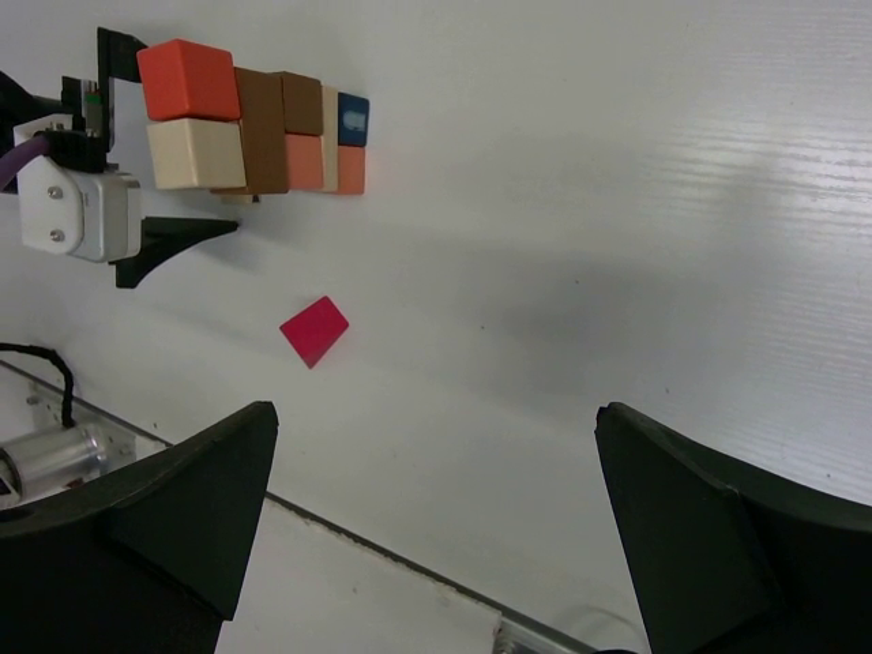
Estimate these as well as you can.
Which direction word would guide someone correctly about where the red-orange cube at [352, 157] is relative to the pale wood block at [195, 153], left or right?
Right.
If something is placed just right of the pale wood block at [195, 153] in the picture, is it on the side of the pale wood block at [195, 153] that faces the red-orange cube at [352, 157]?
Yes.
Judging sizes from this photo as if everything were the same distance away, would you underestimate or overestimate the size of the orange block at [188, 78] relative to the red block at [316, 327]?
Overestimate.
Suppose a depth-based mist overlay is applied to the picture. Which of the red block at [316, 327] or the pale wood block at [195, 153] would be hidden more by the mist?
The red block.
